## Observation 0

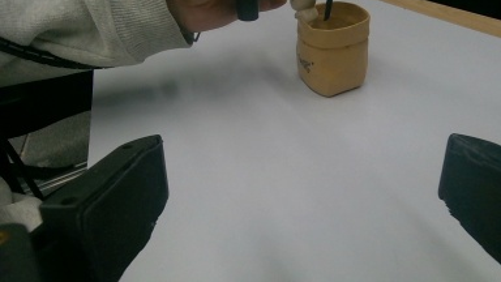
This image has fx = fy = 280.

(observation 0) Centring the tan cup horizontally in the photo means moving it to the left.
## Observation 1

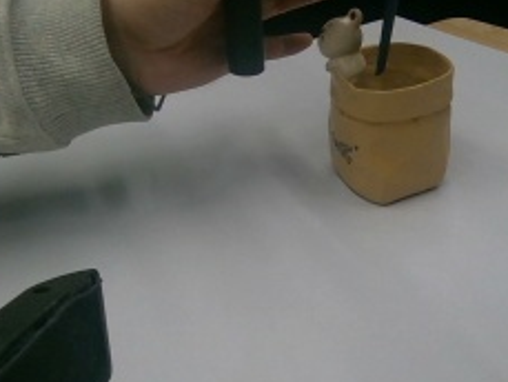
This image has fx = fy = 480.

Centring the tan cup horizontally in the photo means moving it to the left.
